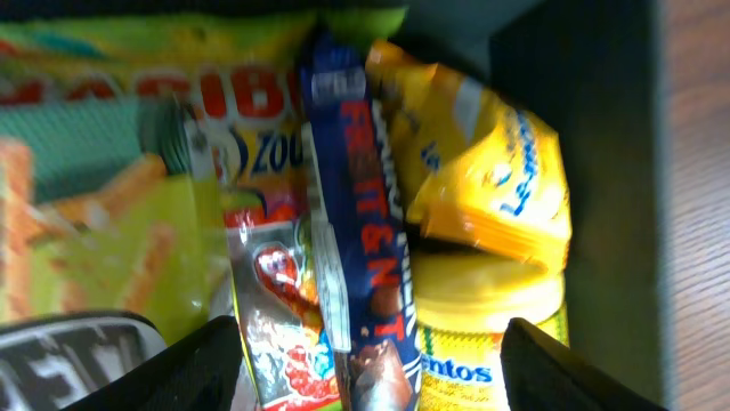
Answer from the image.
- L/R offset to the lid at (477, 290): right by 34 millimeters
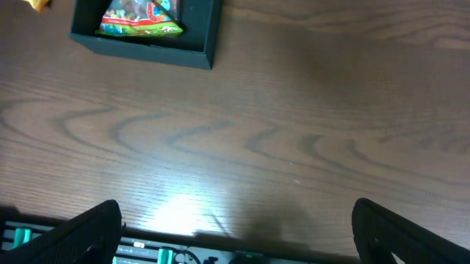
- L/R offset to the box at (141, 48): left by 135 millimeters
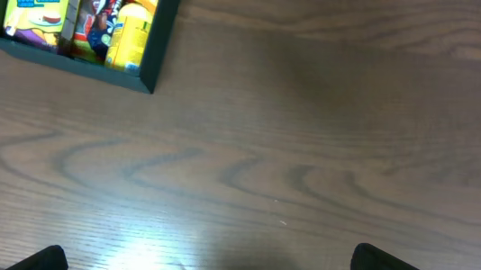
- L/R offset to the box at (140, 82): left by 80 millimeters
